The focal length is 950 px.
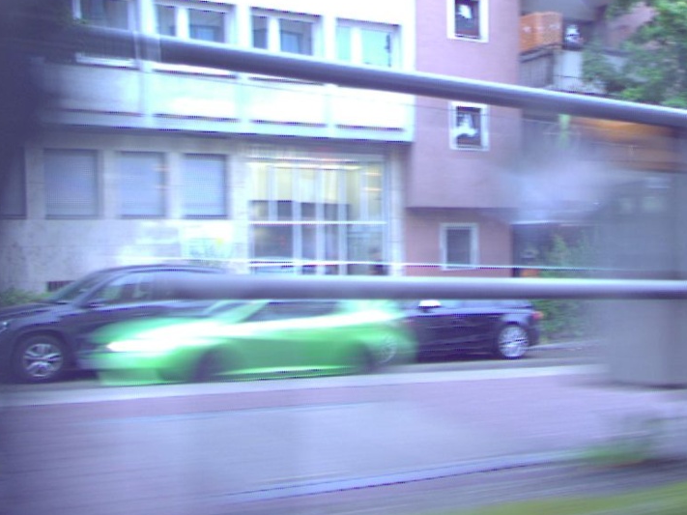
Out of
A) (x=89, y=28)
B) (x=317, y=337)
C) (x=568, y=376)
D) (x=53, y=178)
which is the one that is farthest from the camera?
(x=317, y=337)

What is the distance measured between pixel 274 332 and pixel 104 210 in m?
10.4

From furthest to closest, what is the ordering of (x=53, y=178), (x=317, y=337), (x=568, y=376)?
(x=317, y=337) > (x=568, y=376) > (x=53, y=178)

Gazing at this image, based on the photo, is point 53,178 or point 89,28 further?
point 89,28

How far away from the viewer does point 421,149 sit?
24.4m

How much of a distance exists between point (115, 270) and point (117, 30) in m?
0.41

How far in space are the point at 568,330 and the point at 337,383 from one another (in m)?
1.56

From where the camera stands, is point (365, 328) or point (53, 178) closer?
point (53, 178)

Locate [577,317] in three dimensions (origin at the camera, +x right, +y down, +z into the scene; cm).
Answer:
(62, 16, 252)

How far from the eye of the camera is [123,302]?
5.58 feet

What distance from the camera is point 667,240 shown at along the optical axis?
2.49 metres

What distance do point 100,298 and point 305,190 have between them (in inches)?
19.4

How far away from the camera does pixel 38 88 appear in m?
2.04

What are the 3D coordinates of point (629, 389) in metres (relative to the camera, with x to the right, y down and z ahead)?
(0.77, 0.34, 2.53)

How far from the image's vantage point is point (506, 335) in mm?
17819

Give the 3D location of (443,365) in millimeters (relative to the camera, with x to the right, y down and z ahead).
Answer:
(489, 508, 4619)

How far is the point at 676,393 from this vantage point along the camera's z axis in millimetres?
2512

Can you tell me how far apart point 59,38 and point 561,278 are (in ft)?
4.08

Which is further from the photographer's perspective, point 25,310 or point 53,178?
point 53,178

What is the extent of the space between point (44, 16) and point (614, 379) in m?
1.66

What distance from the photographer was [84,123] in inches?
69.2

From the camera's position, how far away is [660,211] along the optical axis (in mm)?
2526

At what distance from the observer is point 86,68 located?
5.76 feet
